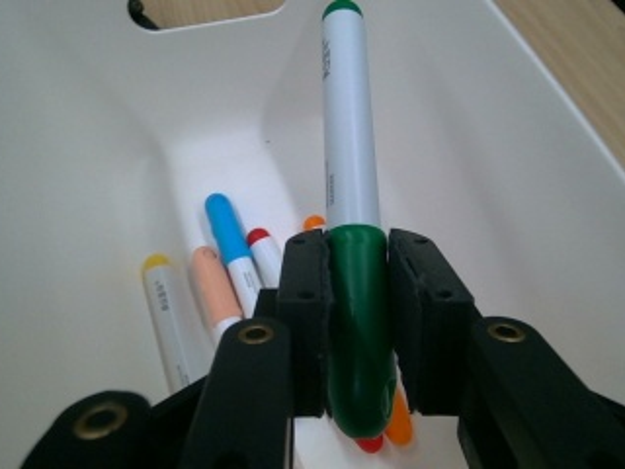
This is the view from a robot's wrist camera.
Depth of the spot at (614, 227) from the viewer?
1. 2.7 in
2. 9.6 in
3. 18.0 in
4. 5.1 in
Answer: 4
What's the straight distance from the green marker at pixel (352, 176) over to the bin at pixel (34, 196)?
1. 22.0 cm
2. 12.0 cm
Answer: 2
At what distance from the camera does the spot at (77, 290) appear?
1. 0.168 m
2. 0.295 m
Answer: 1
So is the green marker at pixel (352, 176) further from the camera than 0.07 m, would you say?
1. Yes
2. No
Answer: 1
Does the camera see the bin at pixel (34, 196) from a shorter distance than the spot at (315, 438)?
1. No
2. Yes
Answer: 2
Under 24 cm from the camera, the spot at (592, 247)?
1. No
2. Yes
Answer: 2
